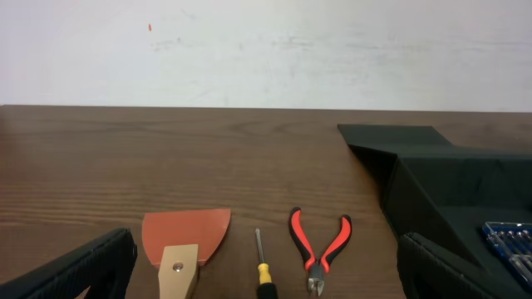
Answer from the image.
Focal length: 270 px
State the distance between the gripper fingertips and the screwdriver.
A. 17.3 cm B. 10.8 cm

A

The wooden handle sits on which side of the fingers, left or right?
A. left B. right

A

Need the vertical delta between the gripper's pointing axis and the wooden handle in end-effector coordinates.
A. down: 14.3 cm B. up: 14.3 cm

A

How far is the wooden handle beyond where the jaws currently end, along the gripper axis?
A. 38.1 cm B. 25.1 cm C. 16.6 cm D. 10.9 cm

D

